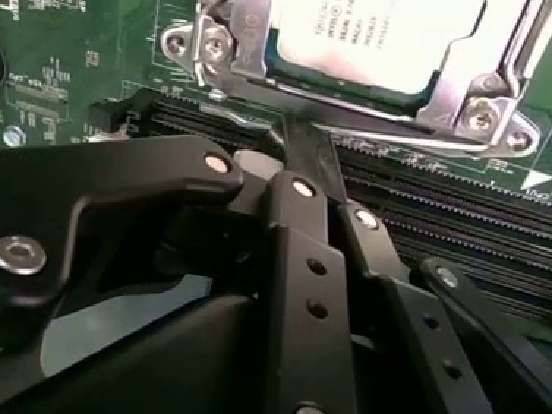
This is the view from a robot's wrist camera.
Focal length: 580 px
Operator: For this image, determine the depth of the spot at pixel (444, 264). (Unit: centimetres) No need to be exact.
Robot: roughly 13 centimetres
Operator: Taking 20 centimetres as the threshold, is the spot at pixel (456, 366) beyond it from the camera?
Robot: no
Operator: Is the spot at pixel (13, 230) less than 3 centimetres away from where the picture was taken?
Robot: no
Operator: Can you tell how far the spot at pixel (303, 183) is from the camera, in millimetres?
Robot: roughly 123 millimetres
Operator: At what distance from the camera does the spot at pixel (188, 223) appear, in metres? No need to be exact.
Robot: roughly 0.11 metres
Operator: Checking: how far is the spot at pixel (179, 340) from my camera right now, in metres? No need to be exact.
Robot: roughly 0.08 metres
